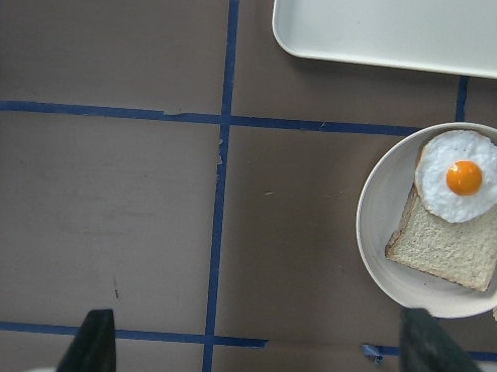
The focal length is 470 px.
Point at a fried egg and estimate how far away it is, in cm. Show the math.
Position in the image: (462, 168)
Edges: (440, 134), (480, 213)
Apparent size = √((480 - 440)² + (213 - 134)²) = 89 px
Actual size ≈ 8.9 cm
Distance = focal length × actual size / apparent size = 470 × 8.9 / 89 = 47.0 cm
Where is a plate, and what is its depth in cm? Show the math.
Position in the image: (412, 287)
Edges: (446, 123), (446, 317)
Apparent size = 317 - 123 = 194 px
Actual size ≈ 19.7 cm
Distance = focal length × actual size / apparent size = 470 × 19.7 / 194 = 47.7 cm
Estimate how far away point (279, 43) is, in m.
0.471
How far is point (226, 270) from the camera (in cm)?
49.6
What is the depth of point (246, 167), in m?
0.486
